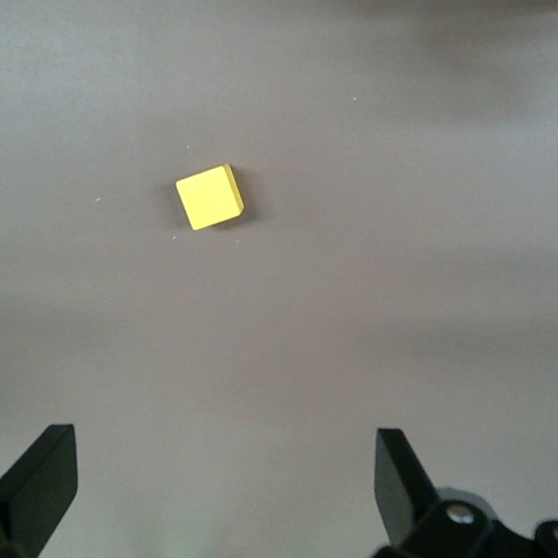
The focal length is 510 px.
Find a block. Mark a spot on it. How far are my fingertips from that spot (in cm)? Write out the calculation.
Where the fingertips would meet: at (230, 441), depth ≈ 16.4 cm
Block: at (210, 195), depth ≈ 47.7 cm
Forward = object depth − fingertip depth = 47.7 − 16.4 = 31.3 cm
Right of the fingertips ≈ -4.0 cm
Down from the fingertips ≈ -11.5 cm
Straight-line distance = √(forward² + right² + down²) = √(31.3² + (-4.0)² + (-11.5)²) = 33.6 cm
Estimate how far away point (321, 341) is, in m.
0.555
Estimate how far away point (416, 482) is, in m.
0.117
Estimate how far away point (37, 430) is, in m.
0.603
